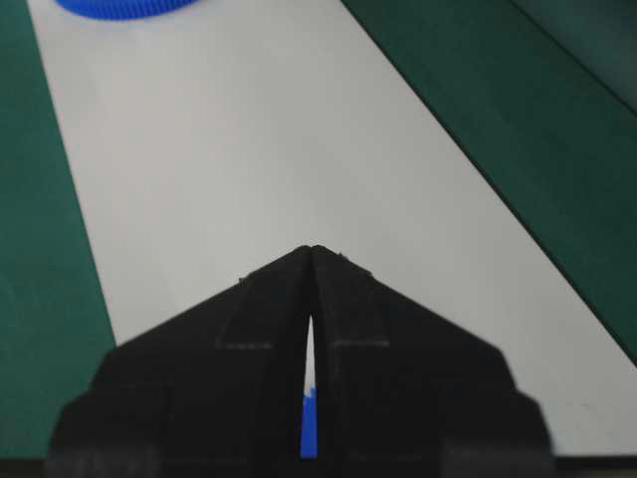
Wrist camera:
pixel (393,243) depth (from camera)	348 mm.
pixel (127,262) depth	362 mm.
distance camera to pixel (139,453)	66 mm.
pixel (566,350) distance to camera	303 mm.
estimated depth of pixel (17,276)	362 mm.
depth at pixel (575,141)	390 mm.
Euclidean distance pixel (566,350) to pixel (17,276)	293 mm.
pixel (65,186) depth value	402 mm.
